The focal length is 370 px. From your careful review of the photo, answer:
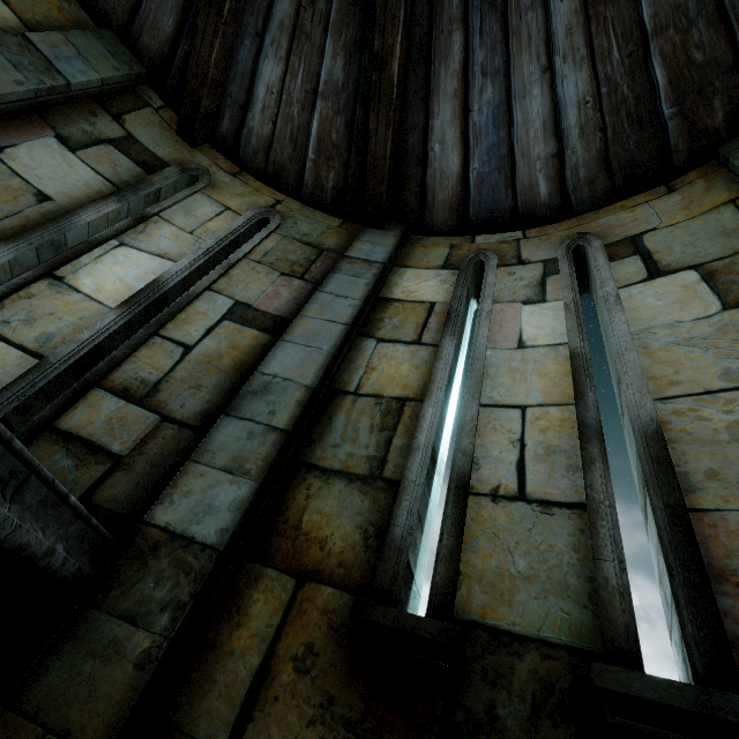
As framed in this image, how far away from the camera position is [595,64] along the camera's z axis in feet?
10.2

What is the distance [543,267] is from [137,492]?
3.63 metres

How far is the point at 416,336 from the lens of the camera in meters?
3.10

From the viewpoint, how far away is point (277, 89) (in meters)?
3.96

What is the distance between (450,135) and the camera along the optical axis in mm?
3771

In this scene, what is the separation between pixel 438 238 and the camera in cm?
448

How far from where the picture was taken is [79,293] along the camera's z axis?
2.85 m

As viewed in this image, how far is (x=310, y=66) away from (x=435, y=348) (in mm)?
3199

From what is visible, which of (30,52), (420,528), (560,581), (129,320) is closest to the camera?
(560,581)

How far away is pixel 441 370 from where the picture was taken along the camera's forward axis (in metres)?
2.70

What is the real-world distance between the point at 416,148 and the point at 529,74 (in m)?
1.16

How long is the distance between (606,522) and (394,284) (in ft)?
9.01

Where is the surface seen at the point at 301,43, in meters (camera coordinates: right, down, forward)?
(-0.66, -3.20, 3.62)

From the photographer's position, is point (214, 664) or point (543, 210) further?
point (543, 210)

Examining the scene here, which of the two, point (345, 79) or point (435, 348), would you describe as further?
point (345, 79)

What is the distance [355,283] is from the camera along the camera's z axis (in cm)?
353

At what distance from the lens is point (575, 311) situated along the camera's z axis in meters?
2.76

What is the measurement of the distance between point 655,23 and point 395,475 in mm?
3968

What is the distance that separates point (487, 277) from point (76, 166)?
13.0ft

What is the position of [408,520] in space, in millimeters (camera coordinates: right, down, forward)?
(201, 782, 1918)

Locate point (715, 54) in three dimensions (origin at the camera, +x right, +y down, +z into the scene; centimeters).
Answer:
(270, -246, 289)

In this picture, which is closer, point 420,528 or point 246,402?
point 420,528

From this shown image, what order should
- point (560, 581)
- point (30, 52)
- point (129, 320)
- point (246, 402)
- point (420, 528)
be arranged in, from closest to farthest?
point (560, 581) < point (420, 528) < point (246, 402) < point (129, 320) < point (30, 52)
